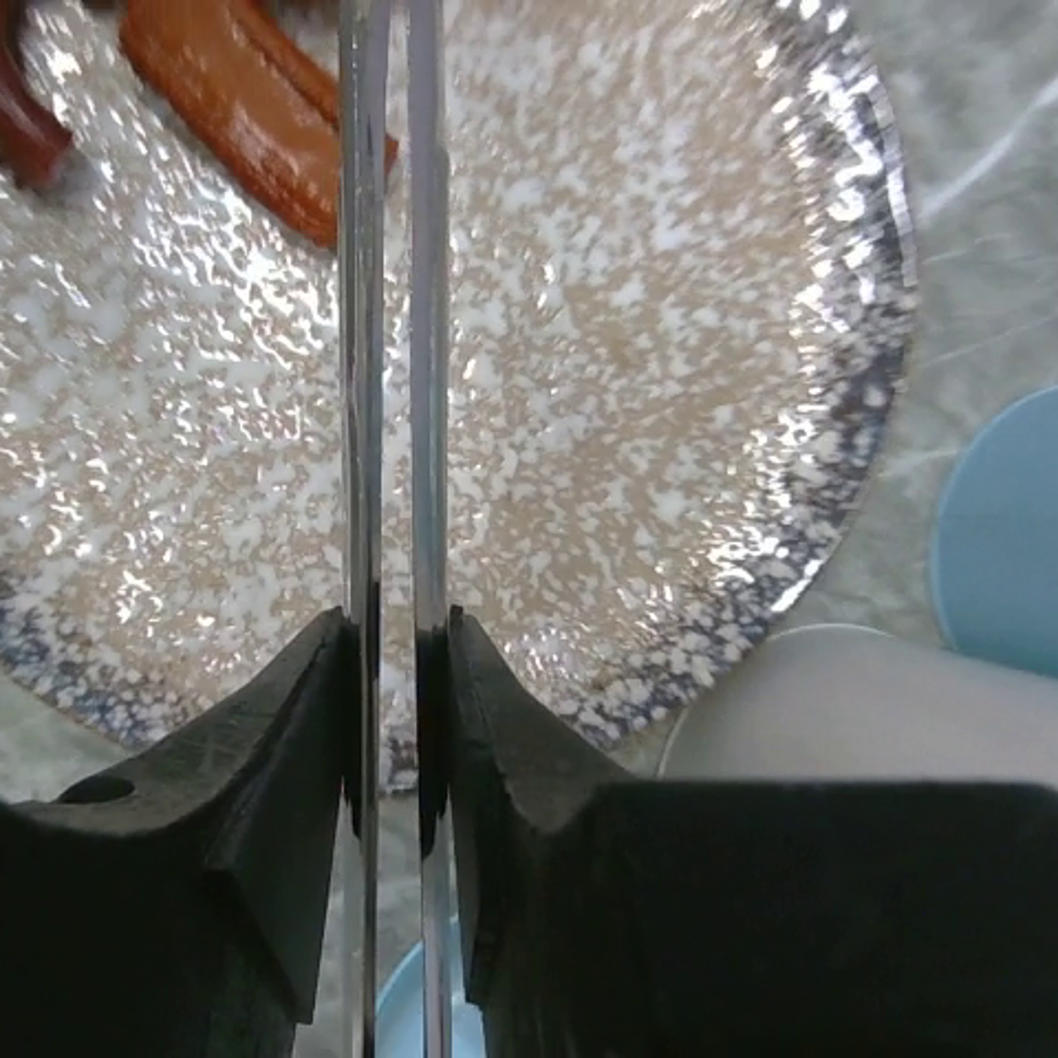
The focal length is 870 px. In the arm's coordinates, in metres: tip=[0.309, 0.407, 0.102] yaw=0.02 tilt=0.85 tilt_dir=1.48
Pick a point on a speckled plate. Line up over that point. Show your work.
Speckled plate: at (84, 384)
Going straight down, the gripper lands at: (371, 585)
Error right in the image ≈ -0.072 m
Error up in the image ≈ 0.051 m
Image right, in the arm's axes = (cos(yaw), sin(yaw)) = (cos(0.02), sin(0.02)) = (1.000, 0.020)
Image up, in the arm's axes = (-sin(yaw), cos(yaw)) = (-0.020, 1.000)
Move = error right · image right + error up · image up = -0.072 · (1.000, 0.020) + 0.051 · (-0.020, 1.000) = (-0.073, 0.050) m
Goal = tip + move = (0.309, 0.407) + (-0.073, 0.050) = (0.236, 0.457) m
Distance to move = √((-0.073)² + 0.050²) = 0.088 m
Lined up before the move (within 0.02 m)? 0.088 ≥ 0.02, so no
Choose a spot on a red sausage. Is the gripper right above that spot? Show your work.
Red sausage: at (16, 126)
Going straight down, the gripper lands at: (371, 585)
Error right in the image ≈ -0.081 m
Error up in the image ≈ 0.108 m
Image right, in the arm's axes = (cos(yaw), sin(yaw)) = (cos(0.02), sin(0.02)) = (1.000, 0.020)
Image up, in the arm's axes = (-sin(yaw), cos(yaw)) = (-0.020, 1.000)
Move = error right · image right + error up · image up = -0.081 · (1.000, 0.020) + 0.108 · (-0.020, 1.000) = (-0.083, 0.106) m
Goal = tip + move = (0.309, 0.407) + (-0.083, 0.106) = (0.226, 0.513) m
Distance to move = √((-0.083)² + 0.106²) = 0.135 m
Lined up (within 0.02 m)? 0.135 ≥ 0.02, so no
